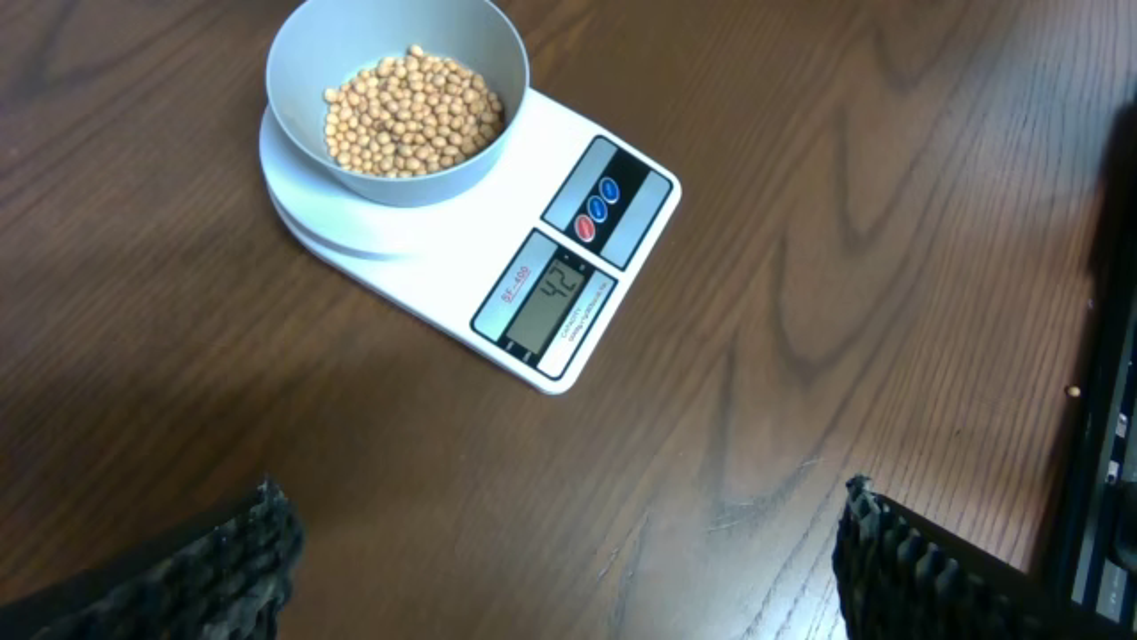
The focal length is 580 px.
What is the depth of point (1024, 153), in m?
0.405
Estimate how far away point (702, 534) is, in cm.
29.8
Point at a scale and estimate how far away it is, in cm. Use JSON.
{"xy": [510, 260], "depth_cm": 31.1}
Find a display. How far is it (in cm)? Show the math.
Position in the image: (555, 294)
Opposite edges: (520, 346), (569, 269)
Apparent span = √((569 - 520)² + (346 - 269)²) = 91 px
Actual span ≈ 5.0 cm
Depth = focal length × actual span / apparent span = 580 × 5.0 / 91 = 31.9 cm
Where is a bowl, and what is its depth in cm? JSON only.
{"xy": [341, 34], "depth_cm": 29.5}
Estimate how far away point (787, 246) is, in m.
0.360
